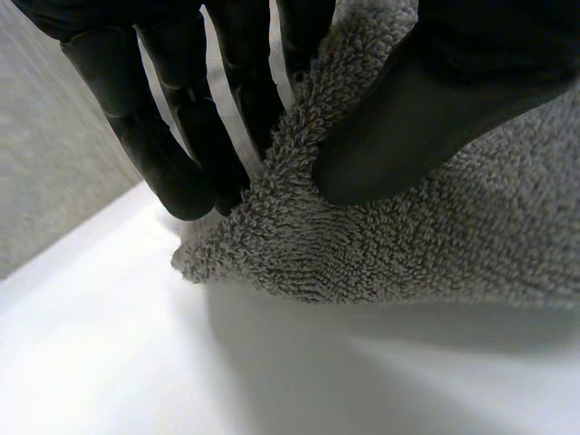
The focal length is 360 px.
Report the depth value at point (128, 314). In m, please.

~0.27 m.

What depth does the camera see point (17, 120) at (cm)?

~48 cm.

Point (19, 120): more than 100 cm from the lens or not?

Nope.

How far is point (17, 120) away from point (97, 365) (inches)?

~17 in.

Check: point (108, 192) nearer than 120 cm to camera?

Yep.

